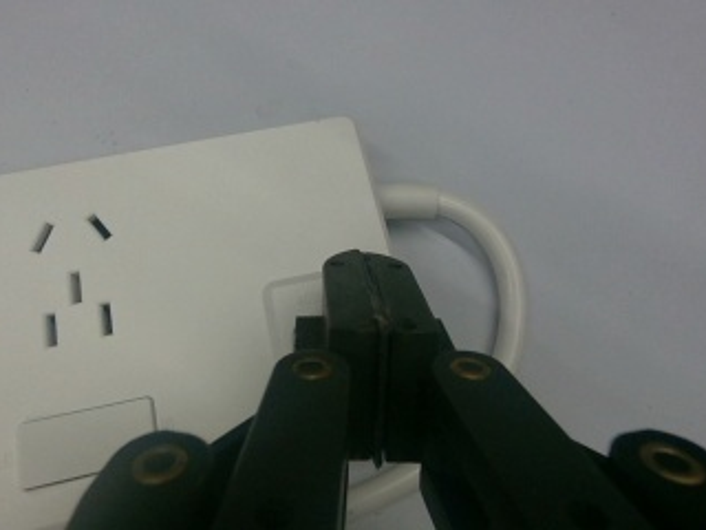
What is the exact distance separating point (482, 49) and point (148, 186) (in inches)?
4.95

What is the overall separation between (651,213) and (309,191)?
0.113 m

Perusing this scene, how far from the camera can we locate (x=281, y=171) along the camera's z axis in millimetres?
125

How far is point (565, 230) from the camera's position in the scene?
0.510ft

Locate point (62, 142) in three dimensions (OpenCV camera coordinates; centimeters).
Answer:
(-9.4, -3.9, 14.7)

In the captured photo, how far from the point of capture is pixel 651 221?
6.26 inches

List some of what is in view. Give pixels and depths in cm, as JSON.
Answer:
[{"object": "switch", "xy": [294, 303], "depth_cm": 11.4}]

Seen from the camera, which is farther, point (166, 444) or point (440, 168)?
point (440, 168)

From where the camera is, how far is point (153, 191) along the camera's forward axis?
0.120m

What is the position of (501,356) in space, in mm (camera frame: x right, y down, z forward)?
(41, 26, 137)

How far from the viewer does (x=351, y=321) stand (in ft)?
0.251

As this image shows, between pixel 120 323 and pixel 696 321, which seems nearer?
pixel 120 323

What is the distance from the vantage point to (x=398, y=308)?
0.079 meters

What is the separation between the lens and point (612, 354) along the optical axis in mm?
145

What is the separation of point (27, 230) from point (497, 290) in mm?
129

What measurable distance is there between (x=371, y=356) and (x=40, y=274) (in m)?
0.086

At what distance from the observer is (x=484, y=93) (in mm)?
168

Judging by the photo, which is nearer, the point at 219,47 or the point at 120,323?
the point at 120,323
